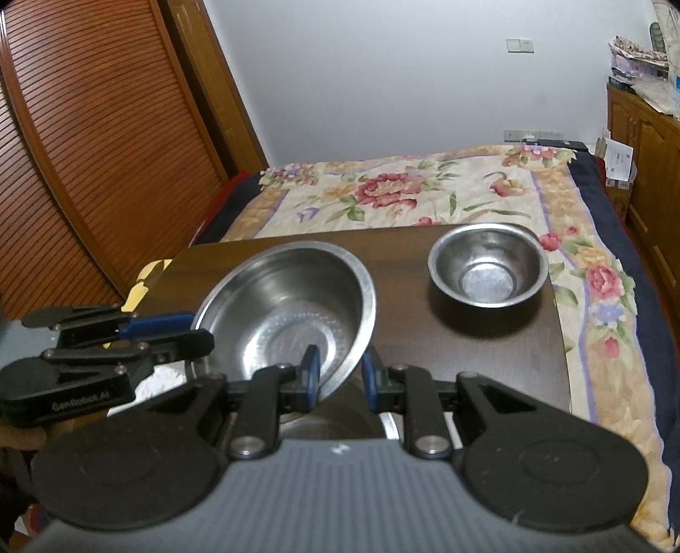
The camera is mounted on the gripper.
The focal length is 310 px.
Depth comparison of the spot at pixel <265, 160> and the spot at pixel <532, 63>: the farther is the spot at pixel <265, 160>.
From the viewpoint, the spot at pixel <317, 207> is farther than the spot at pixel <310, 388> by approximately 40.6 inches.
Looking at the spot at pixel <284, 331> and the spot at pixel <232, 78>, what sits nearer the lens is the spot at pixel <284, 331>.
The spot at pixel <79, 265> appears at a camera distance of 28.5 inches.
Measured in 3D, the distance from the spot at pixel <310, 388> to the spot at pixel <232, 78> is 95.1 inches.
